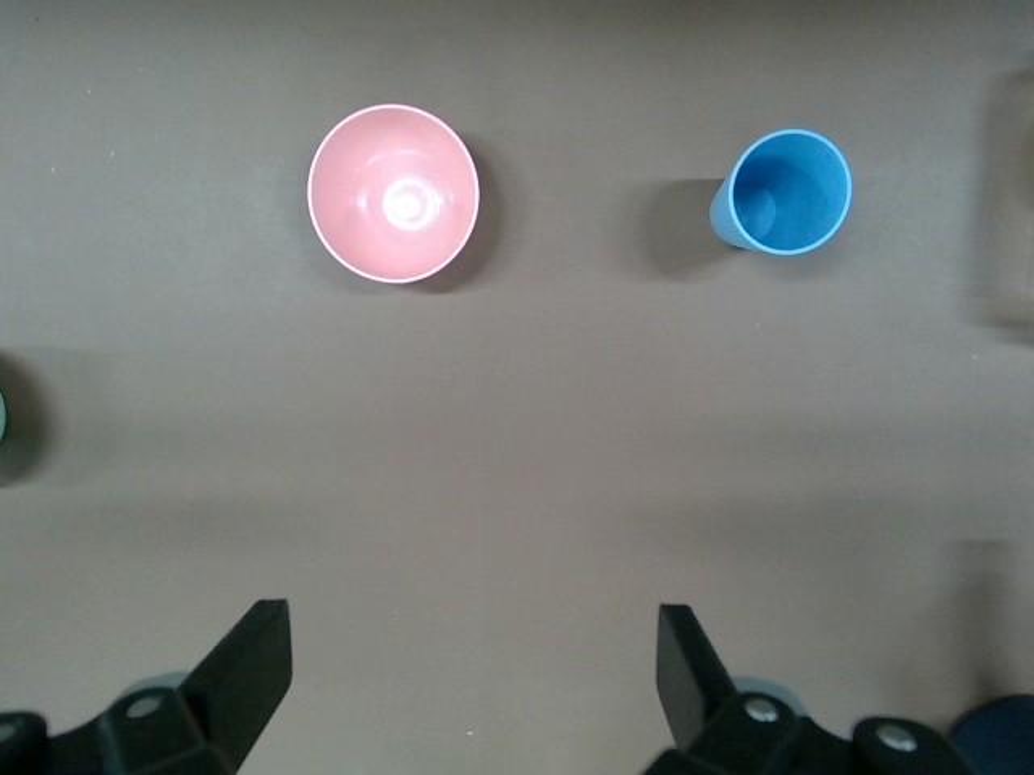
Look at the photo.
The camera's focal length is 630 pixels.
how wide the pink bowl at (393, 176) is (centimetres)? Format: JSON
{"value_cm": 13.4}
I need the actual distance from the blue cup at (784, 201) to the pink bowl at (393, 176), not the on-screen one. Report lengths in centimetres. Format: JSON
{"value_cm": 32.2}
